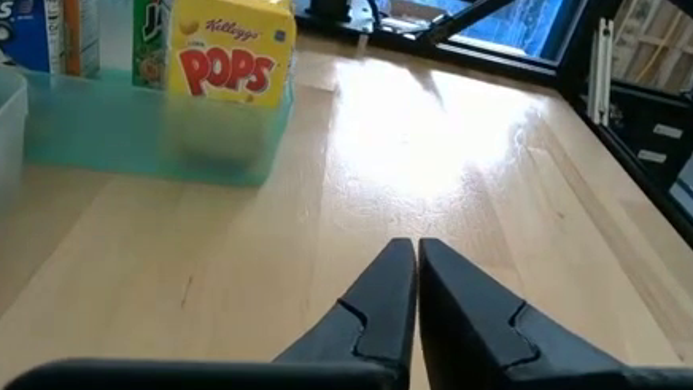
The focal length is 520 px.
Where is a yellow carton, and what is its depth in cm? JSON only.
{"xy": [229, 21], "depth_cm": 31.8}
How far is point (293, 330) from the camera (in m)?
0.268
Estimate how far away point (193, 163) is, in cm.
34.7
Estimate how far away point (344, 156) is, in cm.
43.5
